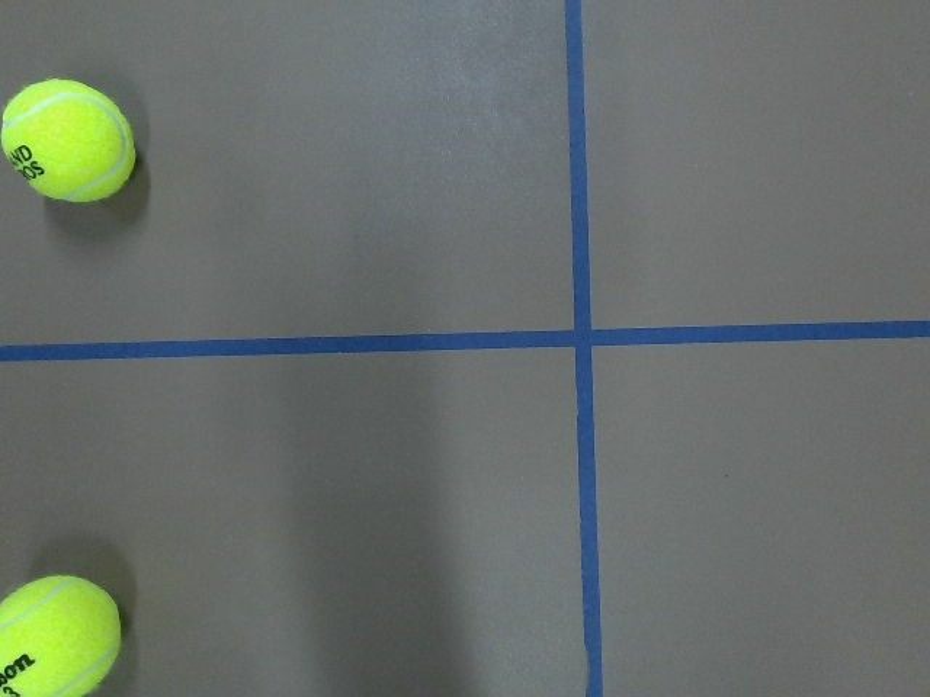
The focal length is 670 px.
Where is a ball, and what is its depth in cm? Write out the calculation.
Location: (66, 137)
Edge pixels: (29, 180), (110, 99)
Size in pixels = √((110 - 29)² + (180 - 99)²) = 115 px
True size ≈ 6.4 cm
Distance = focal length · true size / size in pixels = 670 · 6.4 / 115 = 37.3 cm
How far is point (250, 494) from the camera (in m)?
0.409
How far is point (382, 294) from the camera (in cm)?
41.3
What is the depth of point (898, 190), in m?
0.403
